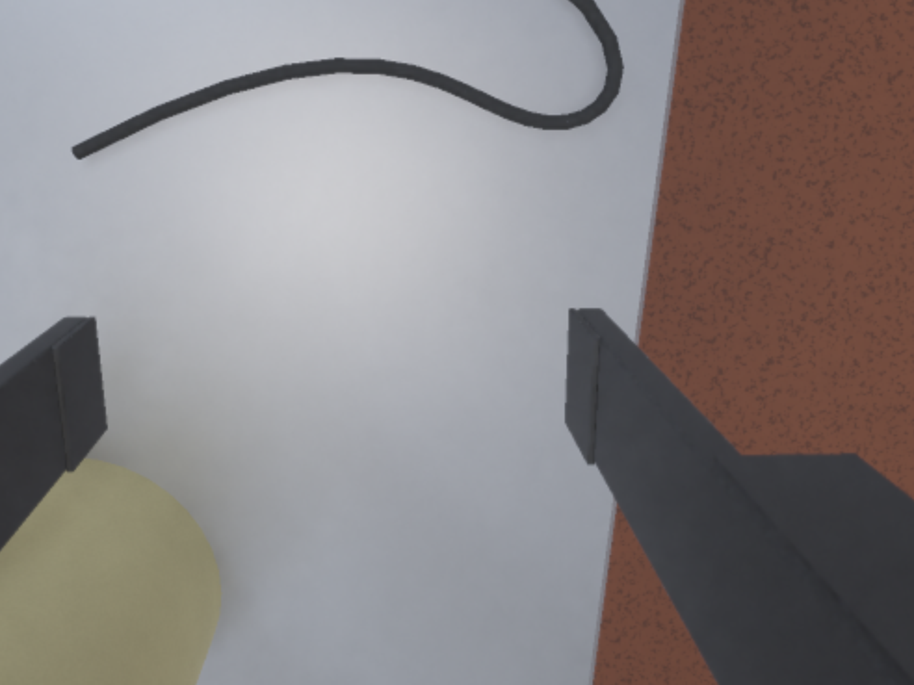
**Still short of the mug at column 80, row 593 after the jaws advance 1.8 inches straight ahead?**
no

**What move do the gripper fingers need, in their own frame, to reach the surface at column 567, row 513 in inches? A rough figure will do. Spell it out.**
right three inches, down three inches, forward three inches

**Is the closest approach of the TCP's axis to the mug at column 80, row 593 within 1.6 inches?**
no

**what move, relative to the hand itself, reaches the surface at column 15, row 227
I need it in inches. A rough figure will do. Spell it out.**
left four inches, up zero inches, forward three inches

**hmm, the surface at column 407, row 65... left of my hand or right?**
right

